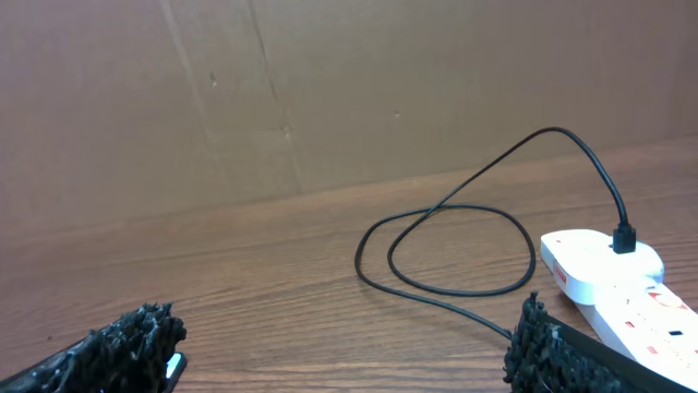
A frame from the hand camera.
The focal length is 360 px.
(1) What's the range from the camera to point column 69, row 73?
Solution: Approximately 60.8 cm.
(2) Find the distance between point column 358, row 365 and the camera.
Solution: Depth: 30.2 cm.
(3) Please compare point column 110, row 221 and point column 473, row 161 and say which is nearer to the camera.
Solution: Point column 473, row 161 is closer.
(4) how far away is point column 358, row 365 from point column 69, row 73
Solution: Just about 67.9 cm.
